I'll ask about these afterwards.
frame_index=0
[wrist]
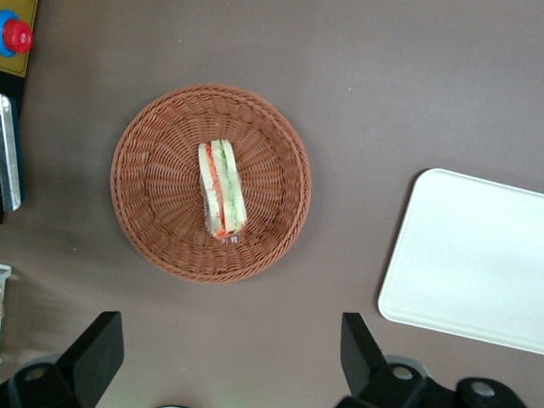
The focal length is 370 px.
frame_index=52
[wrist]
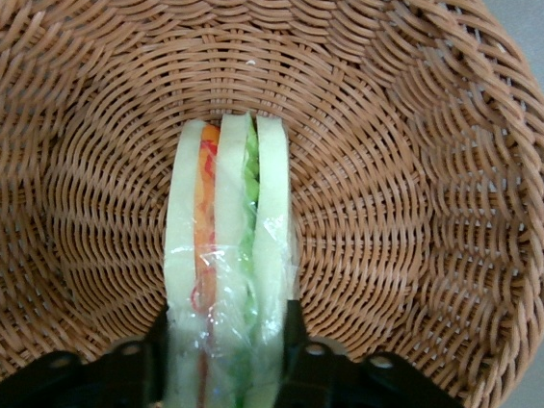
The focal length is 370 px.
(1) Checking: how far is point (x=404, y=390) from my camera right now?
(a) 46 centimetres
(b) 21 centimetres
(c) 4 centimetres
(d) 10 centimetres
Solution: (d) 10 centimetres
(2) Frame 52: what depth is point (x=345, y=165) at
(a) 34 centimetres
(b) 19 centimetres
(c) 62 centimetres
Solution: (b) 19 centimetres
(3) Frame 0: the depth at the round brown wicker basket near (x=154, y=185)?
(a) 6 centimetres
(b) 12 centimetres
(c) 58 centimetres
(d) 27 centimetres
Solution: (c) 58 centimetres
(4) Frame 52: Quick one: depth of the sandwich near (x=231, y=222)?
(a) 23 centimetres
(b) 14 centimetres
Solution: (b) 14 centimetres
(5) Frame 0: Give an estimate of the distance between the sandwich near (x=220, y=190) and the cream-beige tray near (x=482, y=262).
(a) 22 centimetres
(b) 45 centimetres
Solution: (b) 45 centimetres
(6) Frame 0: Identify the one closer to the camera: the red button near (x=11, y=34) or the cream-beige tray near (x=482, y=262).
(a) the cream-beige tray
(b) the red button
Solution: (b) the red button
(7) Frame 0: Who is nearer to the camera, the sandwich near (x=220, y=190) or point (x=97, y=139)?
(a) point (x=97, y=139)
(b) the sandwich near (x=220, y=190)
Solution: (b) the sandwich near (x=220, y=190)
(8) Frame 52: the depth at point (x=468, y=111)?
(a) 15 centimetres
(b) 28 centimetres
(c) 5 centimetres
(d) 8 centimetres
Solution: (a) 15 centimetres
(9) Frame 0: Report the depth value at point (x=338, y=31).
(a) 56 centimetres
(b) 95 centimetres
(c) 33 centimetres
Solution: (a) 56 centimetres
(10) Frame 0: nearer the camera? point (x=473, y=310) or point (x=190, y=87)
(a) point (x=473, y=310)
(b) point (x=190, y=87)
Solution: (b) point (x=190, y=87)
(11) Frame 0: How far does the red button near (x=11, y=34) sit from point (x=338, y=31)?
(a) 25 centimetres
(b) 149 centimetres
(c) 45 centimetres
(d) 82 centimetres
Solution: (c) 45 centimetres
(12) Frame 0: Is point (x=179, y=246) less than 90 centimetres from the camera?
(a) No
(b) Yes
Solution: (b) Yes
